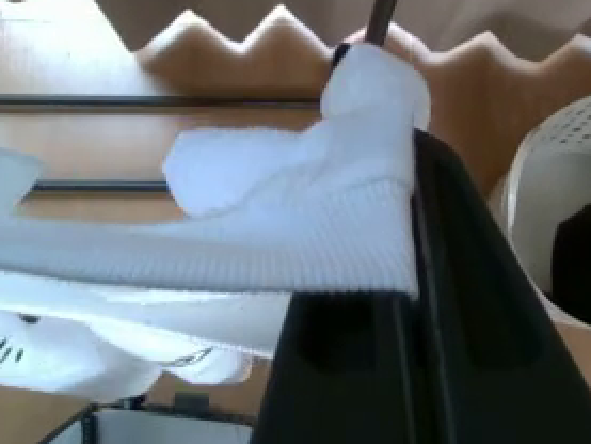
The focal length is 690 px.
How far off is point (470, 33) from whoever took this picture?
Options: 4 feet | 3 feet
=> 4 feet
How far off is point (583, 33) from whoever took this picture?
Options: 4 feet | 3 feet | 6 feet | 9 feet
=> 4 feet
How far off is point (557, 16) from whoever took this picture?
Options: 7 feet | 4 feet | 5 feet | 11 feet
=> 4 feet
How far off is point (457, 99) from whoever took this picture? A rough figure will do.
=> 4 feet
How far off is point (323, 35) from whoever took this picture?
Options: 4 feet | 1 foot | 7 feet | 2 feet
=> 4 feet
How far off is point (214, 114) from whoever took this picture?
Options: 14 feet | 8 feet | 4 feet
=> 4 feet
